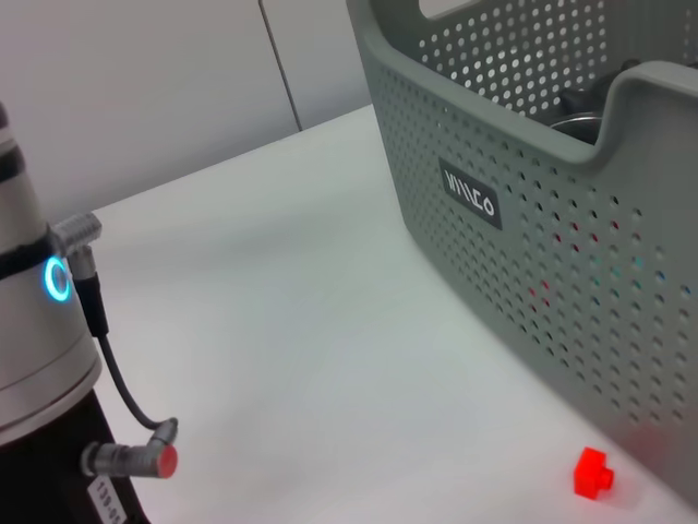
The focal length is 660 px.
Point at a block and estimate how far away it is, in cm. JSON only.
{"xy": [591, 473], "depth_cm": 28.5}
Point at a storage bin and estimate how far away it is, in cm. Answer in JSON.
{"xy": [545, 241], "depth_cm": 27.0}
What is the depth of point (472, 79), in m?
0.483
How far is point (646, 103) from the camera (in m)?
0.182
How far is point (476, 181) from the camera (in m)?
0.304
